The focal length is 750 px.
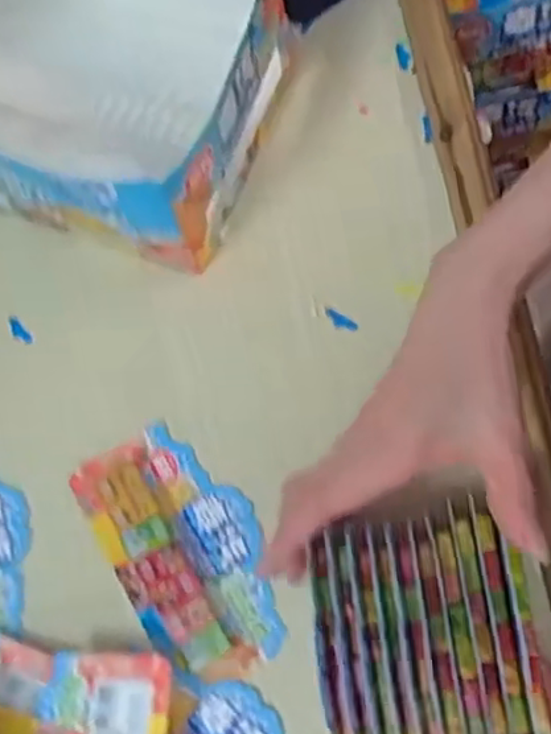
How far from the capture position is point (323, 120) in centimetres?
49.4

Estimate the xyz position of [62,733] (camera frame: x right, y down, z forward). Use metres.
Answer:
(-0.105, 0.183, 0.366)

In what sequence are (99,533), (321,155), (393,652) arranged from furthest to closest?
(321,155), (99,533), (393,652)

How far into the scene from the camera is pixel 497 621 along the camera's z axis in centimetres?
33.6

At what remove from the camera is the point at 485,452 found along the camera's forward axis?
1.013ft

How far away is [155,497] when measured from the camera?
1.362 ft

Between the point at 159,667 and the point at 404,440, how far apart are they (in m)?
0.173

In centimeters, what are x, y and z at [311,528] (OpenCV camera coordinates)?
(1.6, 7.2, 32.3)

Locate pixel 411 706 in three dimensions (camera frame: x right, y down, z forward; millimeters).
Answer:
(64, 159, 328)

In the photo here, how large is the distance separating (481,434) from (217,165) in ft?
0.701

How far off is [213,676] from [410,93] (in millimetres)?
369

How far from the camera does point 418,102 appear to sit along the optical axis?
0.485 m

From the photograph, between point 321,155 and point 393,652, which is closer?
point 393,652

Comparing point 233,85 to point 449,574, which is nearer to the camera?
point 449,574

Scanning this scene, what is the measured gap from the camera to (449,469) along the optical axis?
1.043 ft

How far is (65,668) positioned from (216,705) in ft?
0.258

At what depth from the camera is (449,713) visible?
32.2cm

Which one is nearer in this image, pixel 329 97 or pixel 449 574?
pixel 449 574

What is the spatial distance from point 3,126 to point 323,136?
191 mm

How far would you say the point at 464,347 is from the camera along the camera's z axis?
1.022 ft

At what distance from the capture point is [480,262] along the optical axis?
0.321m

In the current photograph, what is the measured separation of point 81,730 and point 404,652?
0.166 meters

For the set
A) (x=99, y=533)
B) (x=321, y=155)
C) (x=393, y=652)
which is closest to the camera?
(x=393, y=652)
